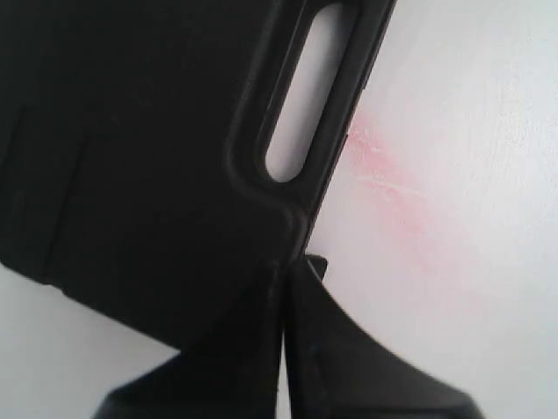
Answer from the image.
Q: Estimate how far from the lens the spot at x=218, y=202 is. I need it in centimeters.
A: 19.9 cm.
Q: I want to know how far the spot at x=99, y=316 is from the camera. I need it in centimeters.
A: It's roughly 28.3 cm from the lens.
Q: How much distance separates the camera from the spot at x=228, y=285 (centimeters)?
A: Looks like 20.0 cm.
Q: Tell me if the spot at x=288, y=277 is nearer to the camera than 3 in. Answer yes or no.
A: No
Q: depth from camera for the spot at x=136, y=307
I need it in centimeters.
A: The spot at x=136, y=307 sits about 21.1 cm away.
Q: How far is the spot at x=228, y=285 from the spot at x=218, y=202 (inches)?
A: Just about 1.5 in.
